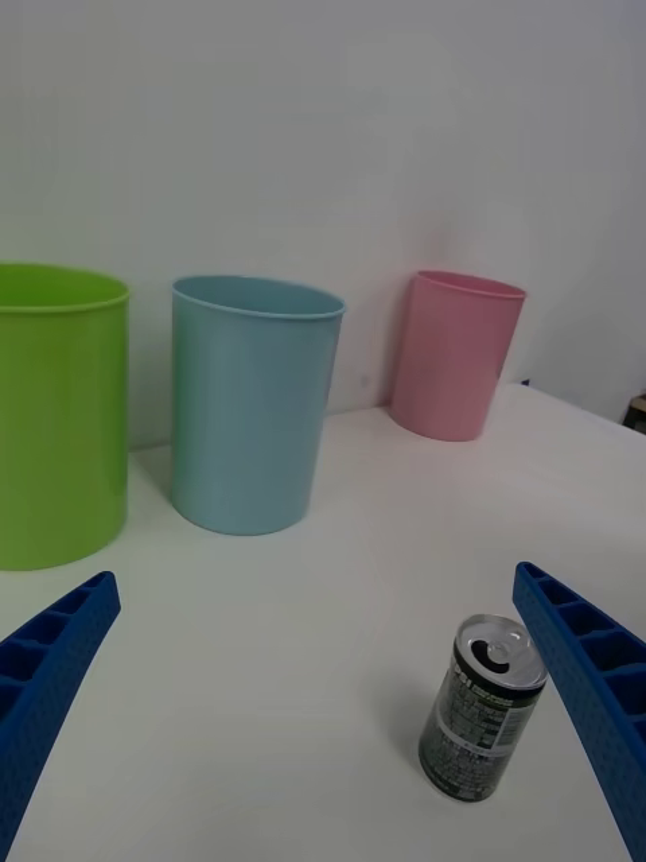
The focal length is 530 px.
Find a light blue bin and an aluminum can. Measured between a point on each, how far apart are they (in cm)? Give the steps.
Light blue bin: at (249, 400), depth ≈ 45.7 cm
Aluminum can: at (482, 709), depth ≈ 28.3 cm
Difference across the image ≈ 23.1 cm
Depth difference = 45.7 − 28.3 = 17.4 cm
Straight-line distance = √(difference across the image² + depth difference²) = √(23.1² + 17.4²) = 28.9 cm
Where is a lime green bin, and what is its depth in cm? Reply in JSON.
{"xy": [51, 411], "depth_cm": 38.8}
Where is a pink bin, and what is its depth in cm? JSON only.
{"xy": [454, 353], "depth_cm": 74.0}
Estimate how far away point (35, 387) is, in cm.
37.4
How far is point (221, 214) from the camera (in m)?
0.589
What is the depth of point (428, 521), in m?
0.590
